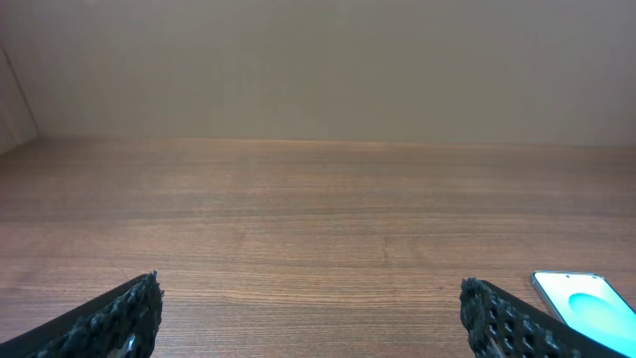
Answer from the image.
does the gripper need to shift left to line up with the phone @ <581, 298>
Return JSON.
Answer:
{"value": false}
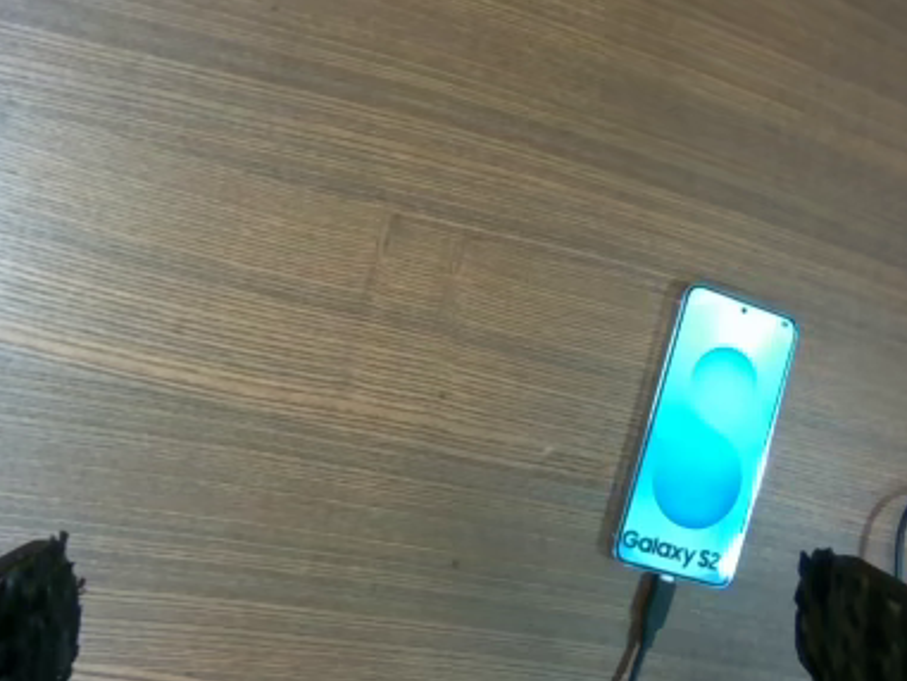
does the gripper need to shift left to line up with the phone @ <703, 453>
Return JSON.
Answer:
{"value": false}
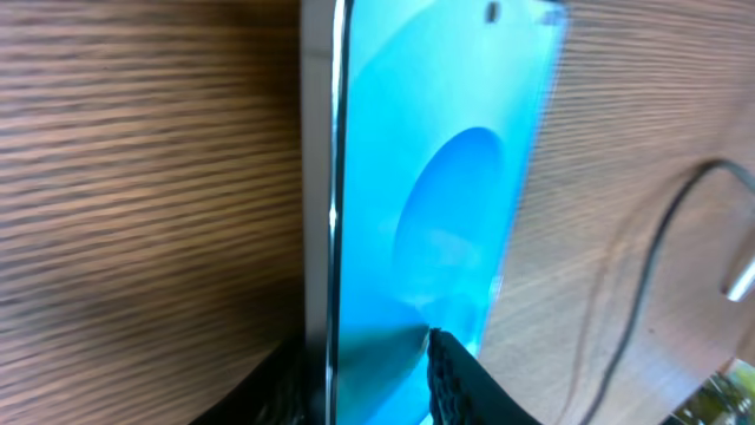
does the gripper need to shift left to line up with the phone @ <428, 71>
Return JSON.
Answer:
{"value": false}
